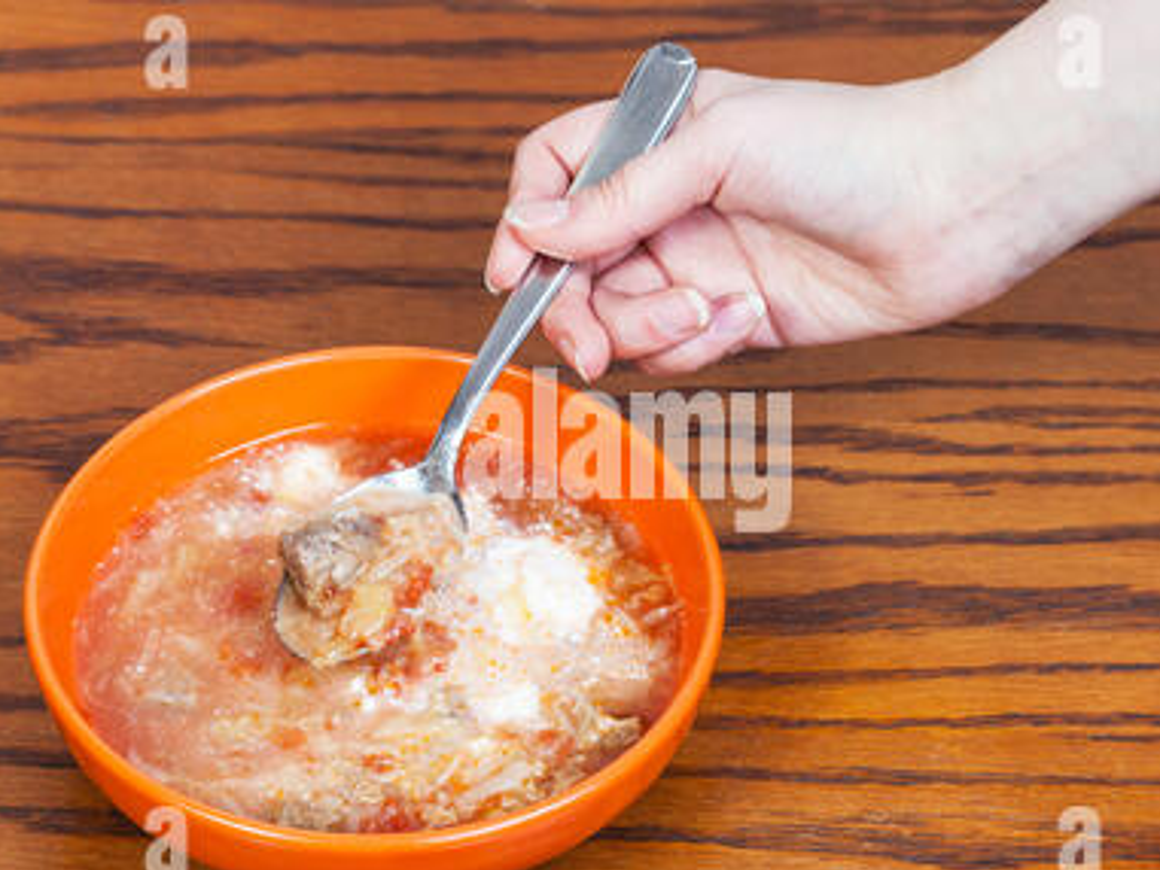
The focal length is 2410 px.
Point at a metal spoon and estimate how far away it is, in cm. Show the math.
Position in the image: (494, 354)
Endpoints: (287, 646), (689, 56)
Span in the image = √((689 − 287)² + (646 − 56)²) = 714 px
Real span ≈ 18.1 cm
Distance from the camera = focal length × real span / span in the image = 2410 × 18.1 / 714 = 61.1 cm
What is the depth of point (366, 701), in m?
0.556
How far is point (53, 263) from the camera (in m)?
0.698
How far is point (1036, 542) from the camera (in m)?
0.631
